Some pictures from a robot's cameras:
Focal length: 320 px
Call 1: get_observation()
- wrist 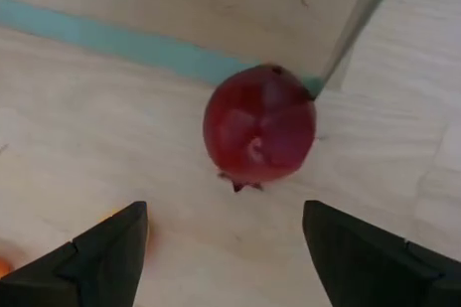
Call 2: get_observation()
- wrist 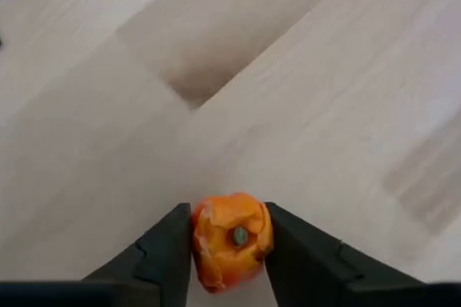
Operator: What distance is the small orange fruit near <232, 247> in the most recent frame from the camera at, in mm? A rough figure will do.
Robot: Roughly 89 millimetres.
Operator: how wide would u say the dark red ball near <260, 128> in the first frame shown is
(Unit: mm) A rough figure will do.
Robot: Roughly 45 millimetres.
